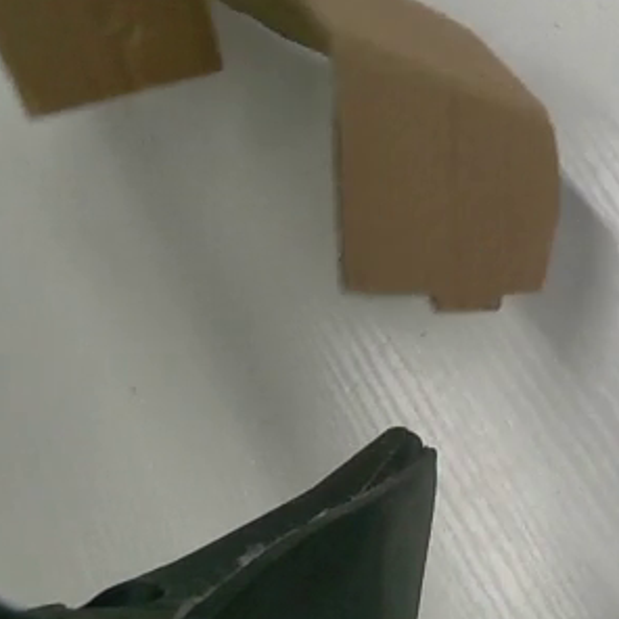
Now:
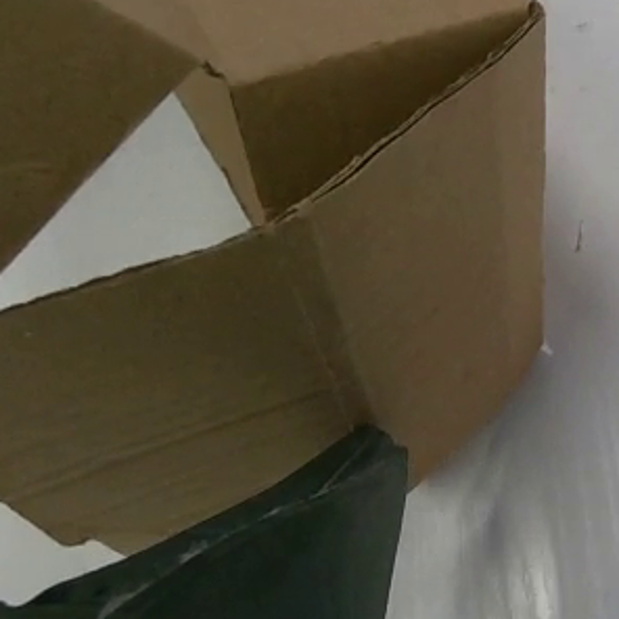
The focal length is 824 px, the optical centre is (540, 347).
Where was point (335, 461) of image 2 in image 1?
on the gripper
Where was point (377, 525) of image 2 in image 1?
on the gripper
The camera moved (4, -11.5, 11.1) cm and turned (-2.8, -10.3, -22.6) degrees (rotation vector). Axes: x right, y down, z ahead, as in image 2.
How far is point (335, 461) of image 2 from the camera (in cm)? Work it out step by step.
In image 1: it moves with the camera, so can't triangulate
Depth by eye ≈ 12.2 cm
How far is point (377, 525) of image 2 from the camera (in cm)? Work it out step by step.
In image 1: it moves with the camera, so can't triangulate
Depth by eye ≈ 13.1 cm
